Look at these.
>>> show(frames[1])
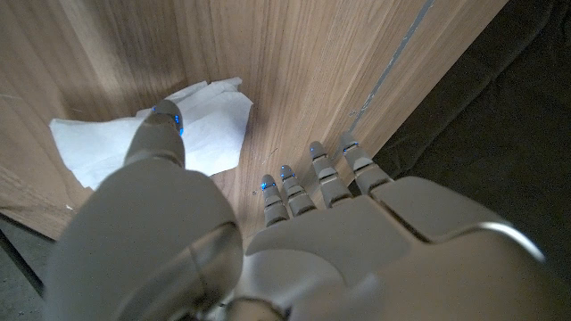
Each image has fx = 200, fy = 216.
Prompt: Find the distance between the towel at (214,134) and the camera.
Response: 21.4 cm

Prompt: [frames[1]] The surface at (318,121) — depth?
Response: 32.6 cm

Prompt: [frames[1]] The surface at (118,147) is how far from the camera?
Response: 16.9 cm

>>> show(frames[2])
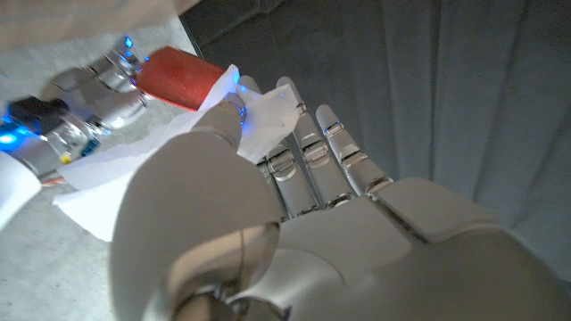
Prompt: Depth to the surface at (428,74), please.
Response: 42.8 cm

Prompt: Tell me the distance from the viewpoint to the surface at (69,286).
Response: 63.5 cm

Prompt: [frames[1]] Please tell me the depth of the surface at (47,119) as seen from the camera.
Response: 13.9 cm

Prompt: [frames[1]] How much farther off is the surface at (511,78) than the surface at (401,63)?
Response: 5.3 cm

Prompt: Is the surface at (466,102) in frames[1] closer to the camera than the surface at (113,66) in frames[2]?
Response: no

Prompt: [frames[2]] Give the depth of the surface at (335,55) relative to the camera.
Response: 51.7 cm

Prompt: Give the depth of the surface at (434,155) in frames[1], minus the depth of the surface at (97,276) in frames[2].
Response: -14.6 cm

